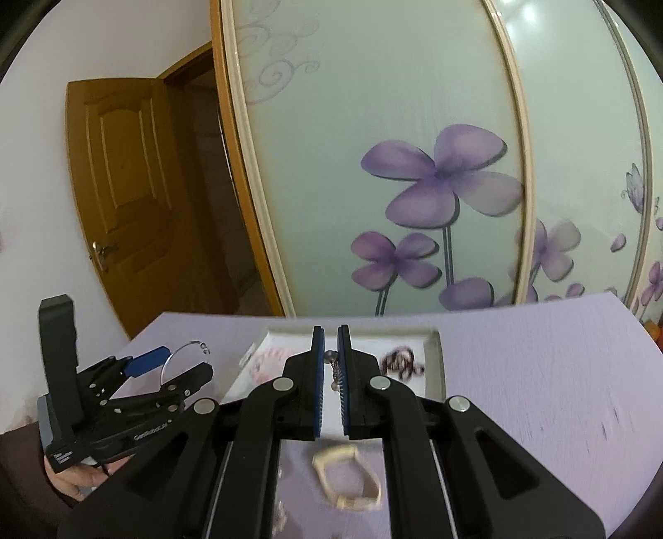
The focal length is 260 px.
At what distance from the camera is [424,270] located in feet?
2.46

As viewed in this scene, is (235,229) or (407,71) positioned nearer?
(407,71)

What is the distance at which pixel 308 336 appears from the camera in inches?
16.79

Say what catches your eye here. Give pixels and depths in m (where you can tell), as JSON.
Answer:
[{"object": "bangle", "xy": [182, 352]}, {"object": "tray", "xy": [435, 357], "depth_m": 0.332}, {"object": "small silver dangling earring", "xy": [335, 368]}, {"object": "cream bracelet", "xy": [347, 477]}]

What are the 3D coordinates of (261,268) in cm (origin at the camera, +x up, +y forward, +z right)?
(0.4, 84.8, -23.7)

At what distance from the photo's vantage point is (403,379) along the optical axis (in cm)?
31.4

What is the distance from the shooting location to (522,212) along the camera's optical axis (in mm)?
591

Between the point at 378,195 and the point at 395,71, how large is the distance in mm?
363

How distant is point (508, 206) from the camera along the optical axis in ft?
1.96

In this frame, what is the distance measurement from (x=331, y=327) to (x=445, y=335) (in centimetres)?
20.1

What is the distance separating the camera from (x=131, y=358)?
0.18 m

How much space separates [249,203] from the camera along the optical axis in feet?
2.48

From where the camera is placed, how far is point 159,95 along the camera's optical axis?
45.63 inches

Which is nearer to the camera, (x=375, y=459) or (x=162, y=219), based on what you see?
(x=375, y=459)

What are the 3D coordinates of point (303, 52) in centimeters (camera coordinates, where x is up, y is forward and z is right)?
(61.7, 53.2, -7.9)

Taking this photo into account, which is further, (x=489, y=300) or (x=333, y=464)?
(x=489, y=300)

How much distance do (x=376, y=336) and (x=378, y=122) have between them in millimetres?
538

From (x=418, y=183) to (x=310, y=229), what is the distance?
348mm
